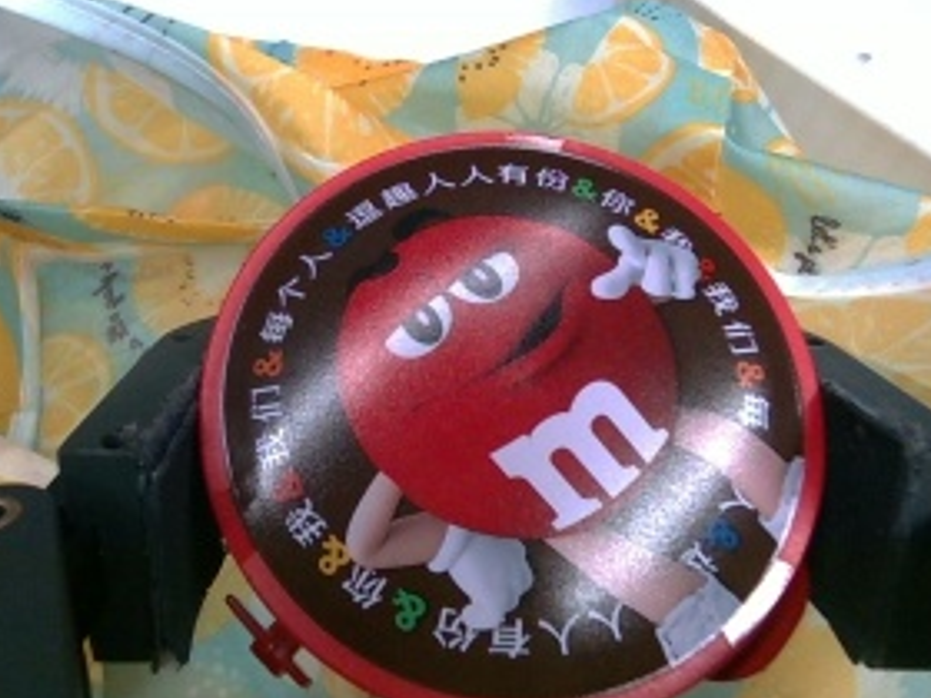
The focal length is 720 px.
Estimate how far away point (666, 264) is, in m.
0.083
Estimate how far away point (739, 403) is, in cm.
7.7
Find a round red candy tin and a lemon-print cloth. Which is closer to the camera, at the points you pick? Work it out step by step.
Round red candy tin: at (513, 423), depth ≈ 7.6 cm
Lemon-print cloth: at (28, 157), depth ≈ 18.0 cm
Depths: 7.6 < 18.0
Answer: round red candy tin
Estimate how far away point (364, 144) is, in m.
0.136
